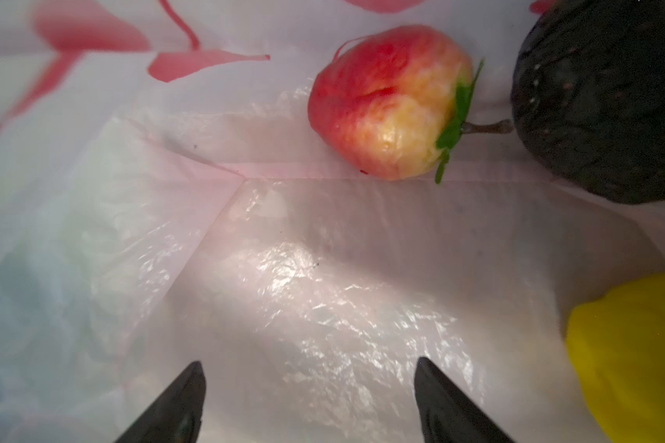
Estimate how much forward motion is left before the fingertips draw even with the dark green fruit.
1.3 inches
Report the dark green fruit's offset above or below the gripper's aim line in the gripper frame.
up by 3.3 inches
How far must I translate sideways so my jaws align with the dark green fruit?
right by 3.7 inches
